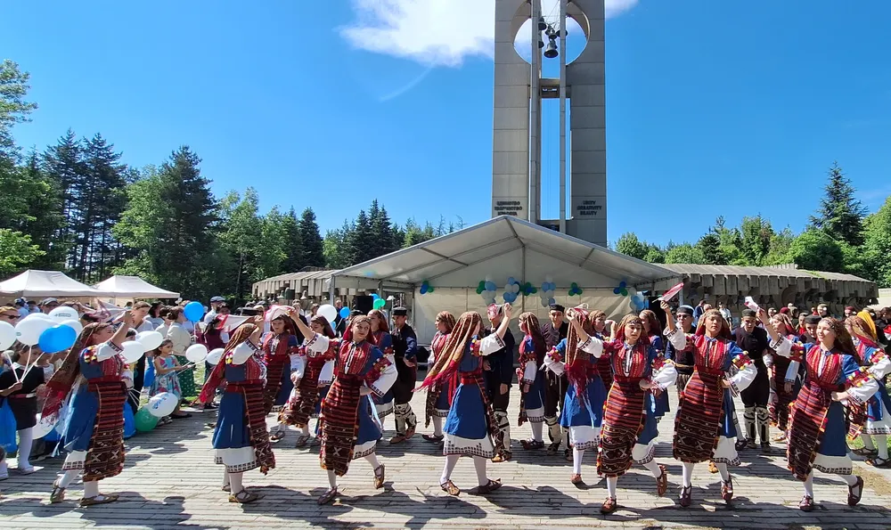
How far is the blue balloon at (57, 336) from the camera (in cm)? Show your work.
Endpoints: (38, 338), (76, 338)
Physical size ≈ 37.3 cm
Apparent size = 76 - 38 = 38 px
Focal length ≈ 480 px
Depth = focal length * physical size / apparent size = 480 * 37.3 / 38 = 471.2 cm
